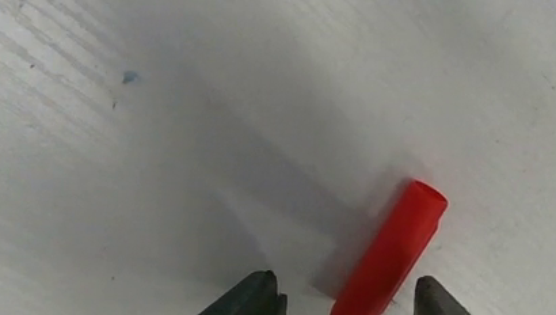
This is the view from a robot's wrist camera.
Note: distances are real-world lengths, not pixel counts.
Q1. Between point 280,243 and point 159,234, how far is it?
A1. Approx. 2.9 cm.

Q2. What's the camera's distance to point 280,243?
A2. Approx. 14.9 cm.

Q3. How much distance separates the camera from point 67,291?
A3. Approx. 14.9 cm.

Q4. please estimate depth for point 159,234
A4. Approx. 14.6 cm.

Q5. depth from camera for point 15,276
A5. Approx. 14.7 cm.

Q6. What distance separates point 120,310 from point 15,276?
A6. Approx. 2.5 cm.

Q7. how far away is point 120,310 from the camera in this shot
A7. Approx. 15.3 cm.

